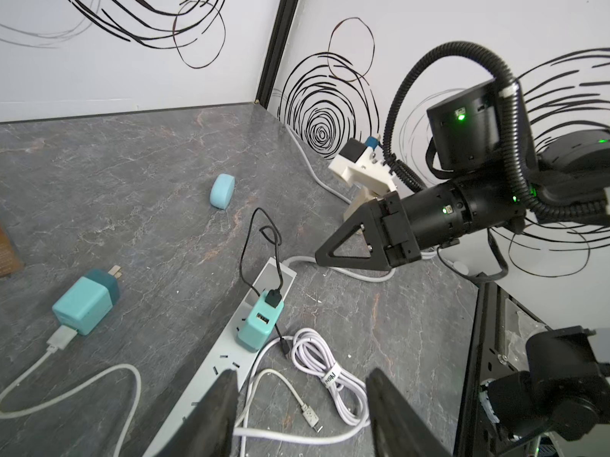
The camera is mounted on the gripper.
- Is point 572,120 or point 300,51 the nearer one?
1. point 572,120
2. point 300,51
- 1.
- Give me the range from the camera to point 32,40.
1. 116.4cm
2. 36.0cm
3. 78.7cm
4. 53.2cm
- 2.
- Tell me the distance from the viewpoint to point 485,131.
1. 19.7cm
2. 43.3cm
3. 9.0cm
- 1.
- So how far away from us is point 353,22 in this picture?
1. 113.6cm
2. 57.4cm
3. 445.2cm
4. 224.9cm
- 2.
- Depth to point 53,325, please.
1. 45.8cm
2. 12.0cm
3. 23.5cm
- 3.
- Depth of point 357,104 from the viewer?
1. 137.4cm
2. 63.3cm
- 2.
